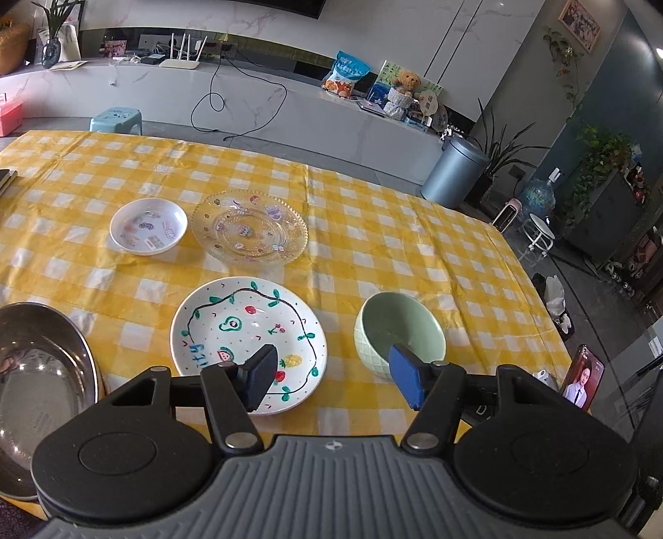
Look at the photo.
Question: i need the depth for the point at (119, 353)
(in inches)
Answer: Roughly 8.7 inches.

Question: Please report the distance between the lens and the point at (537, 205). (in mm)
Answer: 1925 millimeters from the camera.

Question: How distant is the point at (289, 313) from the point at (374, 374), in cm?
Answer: My estimate is 10.8 centimeters.

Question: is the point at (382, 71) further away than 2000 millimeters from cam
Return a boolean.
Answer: False

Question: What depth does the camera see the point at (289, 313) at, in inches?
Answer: Approximately 12.3 inches.

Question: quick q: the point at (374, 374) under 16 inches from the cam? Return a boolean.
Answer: True

